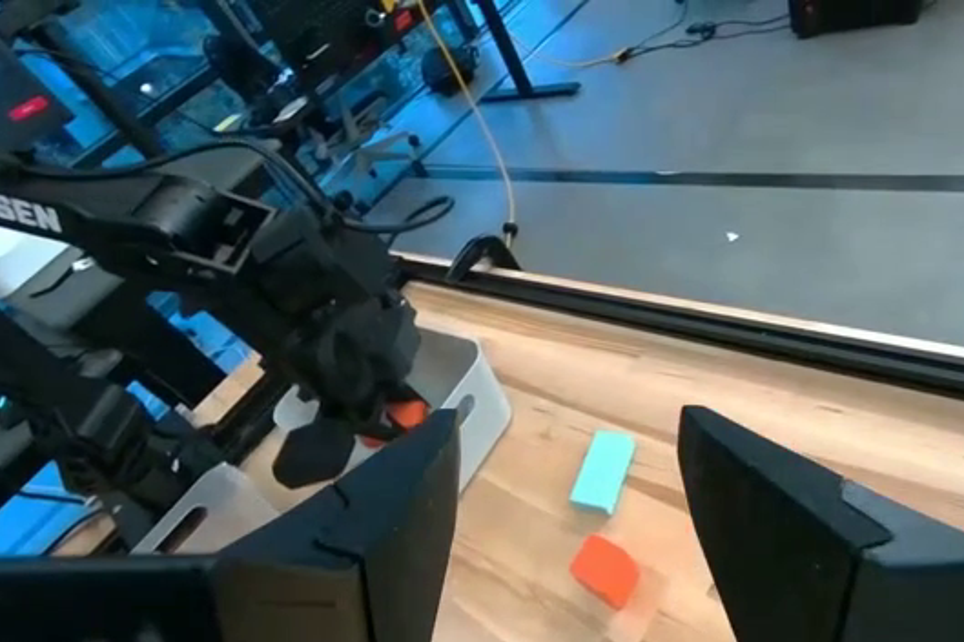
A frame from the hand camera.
I'd like the real length of the teal block at (602,476), please. (Unit: centimetres) No need to be exact. Answer in a sentence.
The object referred to as the teal block at (602,476) is roughly 6 cm long.
I'd like to know the width of the teal block at (602,476). (Unit: centimetres) No need to be exact. Answer in a sentence.
To grasp the teal block at (602,476), the gripper must open about 3 cm.
Can I get the width of the red block at (605,568)? (Unit: centimetres) No need to be exact. Answer in a sentence.
The real-world width of the red block at (605,568) is close to 4 cm.
Please report the distance between the lens and the red block at (605,568). (Unit: centimetres) No need to be exact. Answer in a sentence.
Looking through the camera, the red block at (605,568) is about 37 cm away.
